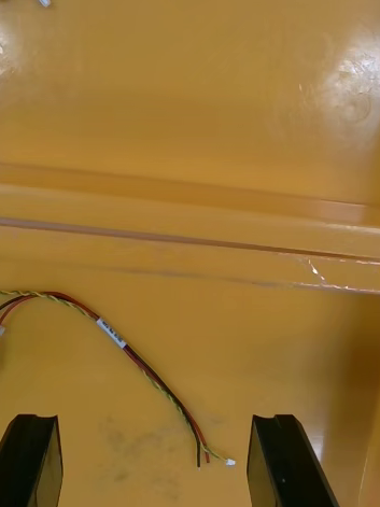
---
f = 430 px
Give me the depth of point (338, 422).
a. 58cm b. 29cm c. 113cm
b. 29cm
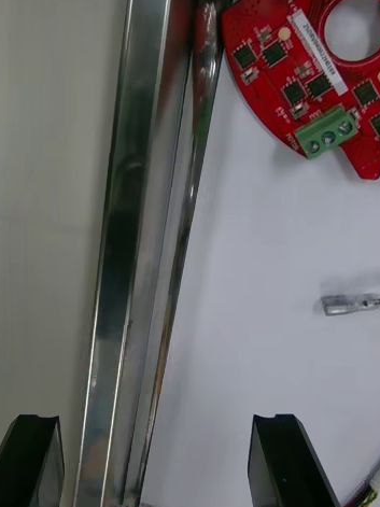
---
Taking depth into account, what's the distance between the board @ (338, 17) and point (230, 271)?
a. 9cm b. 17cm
a. 9cm
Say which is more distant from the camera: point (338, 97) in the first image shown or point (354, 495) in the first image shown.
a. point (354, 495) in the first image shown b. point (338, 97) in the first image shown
a. point (354, 495) in the first image shown
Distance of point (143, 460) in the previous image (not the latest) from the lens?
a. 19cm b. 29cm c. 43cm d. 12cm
b. 29cm
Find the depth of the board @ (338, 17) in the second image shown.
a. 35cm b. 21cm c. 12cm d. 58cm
c. 12cm
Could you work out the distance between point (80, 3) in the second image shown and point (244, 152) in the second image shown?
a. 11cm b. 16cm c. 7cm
c. 7cm
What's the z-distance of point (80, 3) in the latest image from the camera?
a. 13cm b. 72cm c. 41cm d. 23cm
a. 13cm
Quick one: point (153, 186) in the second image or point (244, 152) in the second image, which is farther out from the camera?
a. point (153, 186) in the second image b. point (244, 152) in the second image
b. point (244, 152) in the second image
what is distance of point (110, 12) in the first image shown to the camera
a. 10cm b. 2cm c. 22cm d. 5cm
c. 22cm
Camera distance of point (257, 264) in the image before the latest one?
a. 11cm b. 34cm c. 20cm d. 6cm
c. 20cm
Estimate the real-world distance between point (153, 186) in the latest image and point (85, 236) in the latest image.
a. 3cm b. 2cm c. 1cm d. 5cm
d. 5cm
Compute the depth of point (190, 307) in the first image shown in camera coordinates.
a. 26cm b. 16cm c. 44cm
a. 26cm
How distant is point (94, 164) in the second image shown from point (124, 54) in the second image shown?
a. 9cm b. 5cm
b. 5cm
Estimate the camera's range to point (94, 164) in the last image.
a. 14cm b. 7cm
a. 14cm
